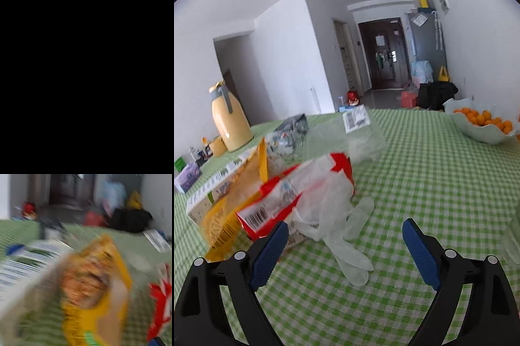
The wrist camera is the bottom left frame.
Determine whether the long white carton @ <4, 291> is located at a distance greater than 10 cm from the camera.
yes
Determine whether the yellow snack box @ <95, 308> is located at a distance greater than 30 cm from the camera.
no
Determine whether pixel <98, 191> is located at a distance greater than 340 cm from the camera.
yes
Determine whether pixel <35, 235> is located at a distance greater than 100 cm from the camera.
no
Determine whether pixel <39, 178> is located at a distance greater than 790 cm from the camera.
no
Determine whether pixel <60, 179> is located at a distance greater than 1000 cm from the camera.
no
